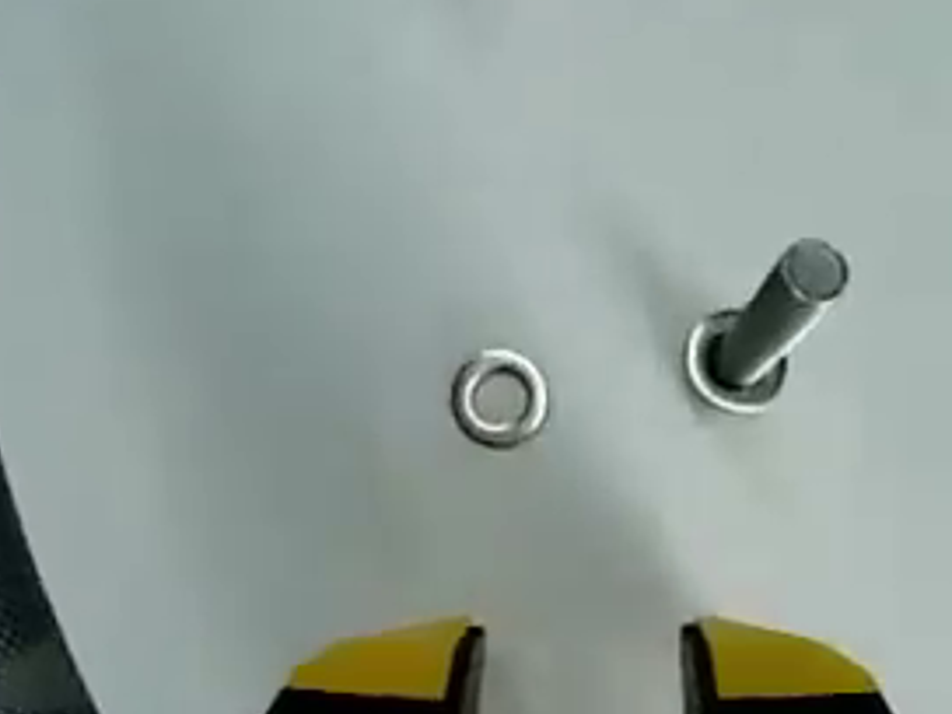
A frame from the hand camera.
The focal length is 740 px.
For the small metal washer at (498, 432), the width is 0.019 m.
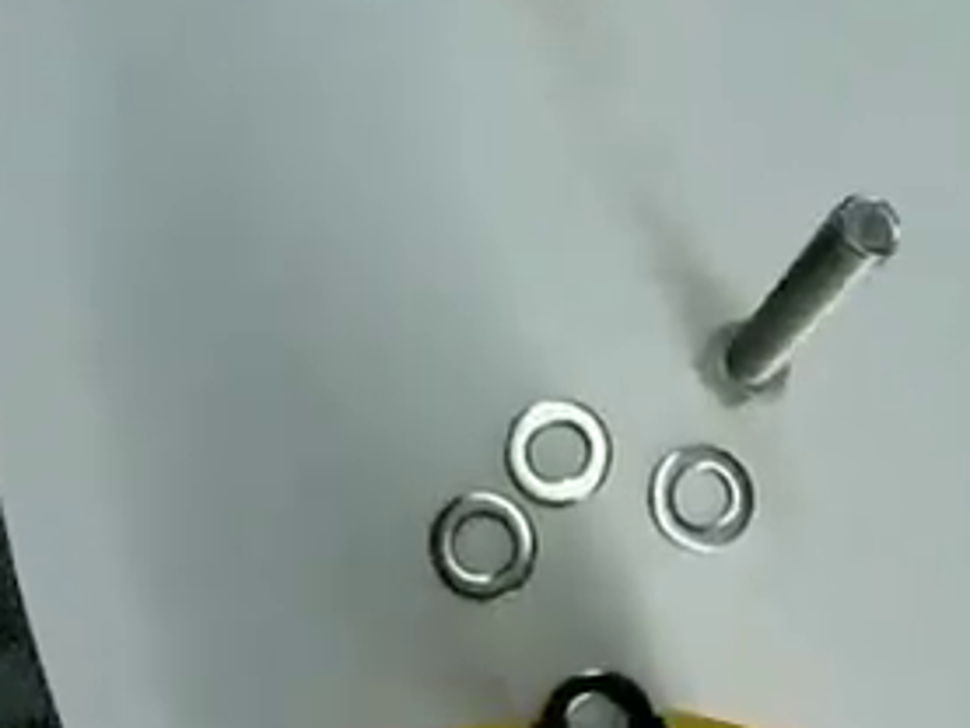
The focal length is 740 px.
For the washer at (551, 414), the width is 0.020 m.
